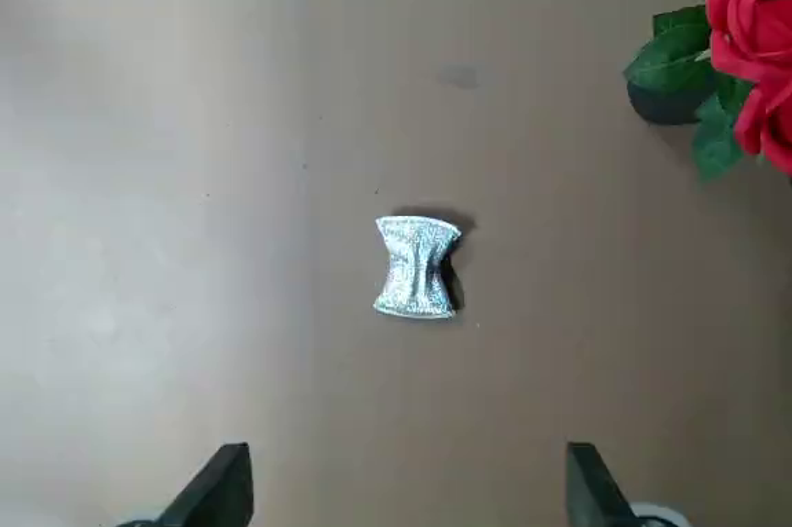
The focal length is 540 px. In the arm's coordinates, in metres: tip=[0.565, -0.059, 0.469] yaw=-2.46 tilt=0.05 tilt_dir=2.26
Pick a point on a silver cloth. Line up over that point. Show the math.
Silver cloth: pixel (416, 267)
Spot straight below the gripper: (435, 245)
Error right in the image ≈ -0.022 m
Error up in the image ≈ -0.025 m
Image right, in the arm's axes = (cos(yaw), sin(yaw)) = (cos(-2.46), sin(-2.46)) = (-0.777, -0.630)
Image up, in the arm's axes = (-sin(yaw), cos(yaw)) = (0.630, -0.777)
Move = error right · image right + error up · image up = -0.022 · (-0.777, -0.630) + (-0.025) · (0.630, -0.777) = (0.001, 0.033) m
New position = tip + move = (0.565, -0.059) + (0.001, 0.033) = (0.566, -0.026) m
Distance to move = √(0.001² + 0.033²) = 0.033 m
Lined up to begin with (within 0.02 m)? 0.033 ≥ 0.02, so no
